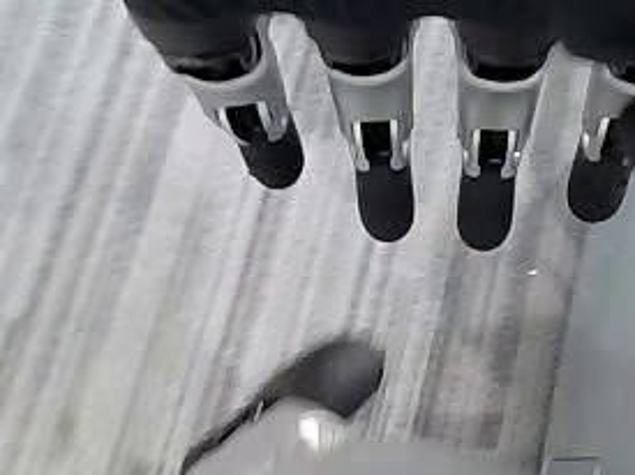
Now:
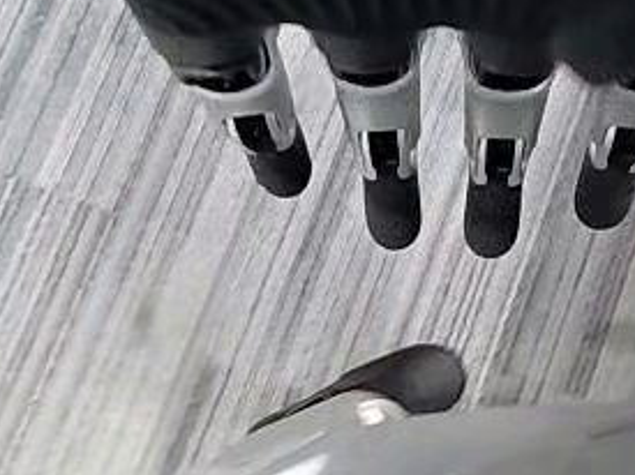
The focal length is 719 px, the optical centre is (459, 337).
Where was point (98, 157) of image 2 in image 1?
[1, 268]
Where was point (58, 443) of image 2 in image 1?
out of view
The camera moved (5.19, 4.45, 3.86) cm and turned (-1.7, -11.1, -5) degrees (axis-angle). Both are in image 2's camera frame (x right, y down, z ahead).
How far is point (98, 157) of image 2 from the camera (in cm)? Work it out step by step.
Same point in image 1: (1, 268)
Lens distortion: small
With the camera's turn undone = (1, 268) rotated by (1.7, 11.1, 5) degrees = (183, 223)
Parallax in x = 183 - 98 = 85 px
Pixels from centre = 183 - 459 = -276 px
Depth = (focal length * move right - pixels from centre * move ahead) / parallax = (719 * 5.19 - (-276) * 3.86) / 85 = (3731.61 - (-1065.36)) / 85 = 4796.97 / 85 = 56.4 cm
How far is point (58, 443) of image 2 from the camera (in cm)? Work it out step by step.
Same point in image 1: out of view, so can't triangulate
Depth ~ 54.0 cm
